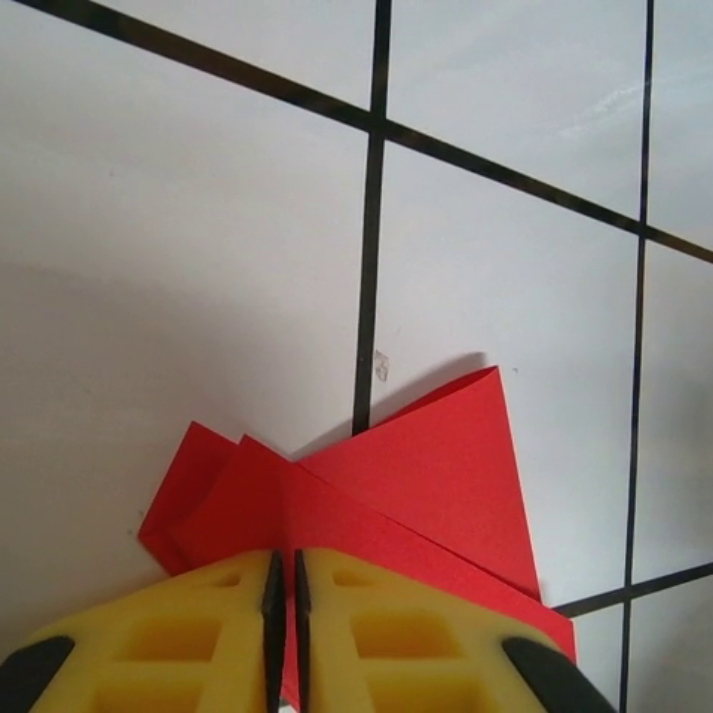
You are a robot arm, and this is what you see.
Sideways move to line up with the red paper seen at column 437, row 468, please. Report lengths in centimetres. Probably 3.0 centimetres to the right.
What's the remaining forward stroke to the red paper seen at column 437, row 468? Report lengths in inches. 1.0 inches from the fingertips.
